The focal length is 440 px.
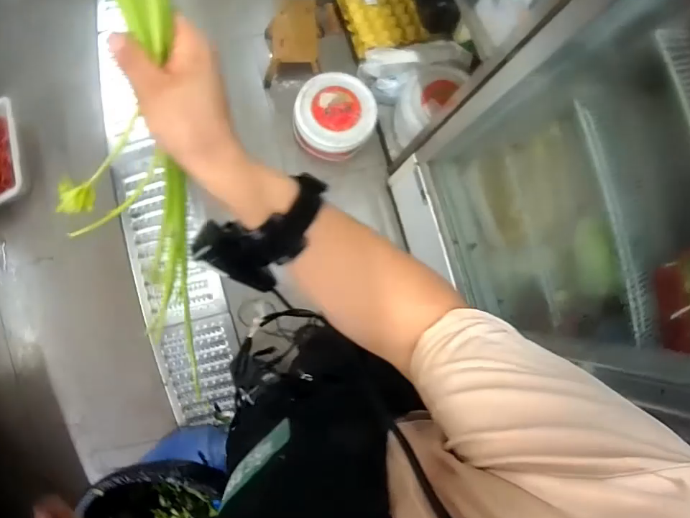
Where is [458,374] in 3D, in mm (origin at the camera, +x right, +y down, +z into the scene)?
(75, 78, 281)

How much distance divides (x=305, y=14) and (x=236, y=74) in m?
0.39

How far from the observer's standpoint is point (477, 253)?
1.10 m

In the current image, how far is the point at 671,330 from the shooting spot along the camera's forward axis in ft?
1.95

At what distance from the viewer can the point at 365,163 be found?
154.6 centimetres

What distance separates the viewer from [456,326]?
323mm

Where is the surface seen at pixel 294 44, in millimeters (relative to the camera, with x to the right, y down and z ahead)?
(-165, -691, 1305)

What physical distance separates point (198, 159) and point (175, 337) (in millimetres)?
1281

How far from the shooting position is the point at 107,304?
137.4cm

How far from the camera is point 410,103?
1.21m

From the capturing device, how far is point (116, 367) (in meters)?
1.38

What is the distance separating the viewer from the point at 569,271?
86.8 cm

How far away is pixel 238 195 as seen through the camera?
276 millimetres

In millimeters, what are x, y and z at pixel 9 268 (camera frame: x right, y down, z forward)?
(-1303, 63, 1357)
